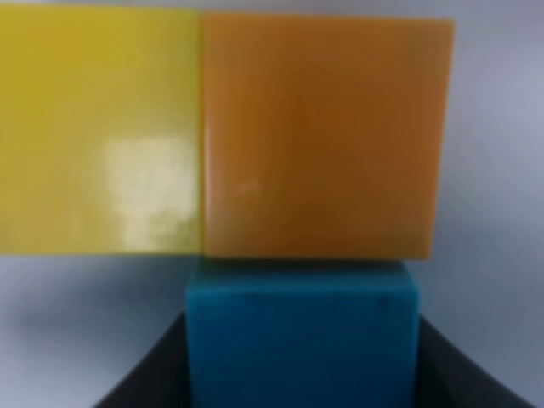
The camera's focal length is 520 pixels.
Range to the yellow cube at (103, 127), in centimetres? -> It's 9.6 centimetres away.
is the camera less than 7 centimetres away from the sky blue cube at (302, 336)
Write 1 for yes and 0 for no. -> 0
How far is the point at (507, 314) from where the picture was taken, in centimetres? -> 13.5 centimetres from the camera.
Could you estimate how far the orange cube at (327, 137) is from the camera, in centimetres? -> It's 9.2 centimetres away.
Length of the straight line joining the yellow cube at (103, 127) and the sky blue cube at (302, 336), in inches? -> ~2.1 inches
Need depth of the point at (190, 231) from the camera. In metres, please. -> Its depth is about 0.097 metres.
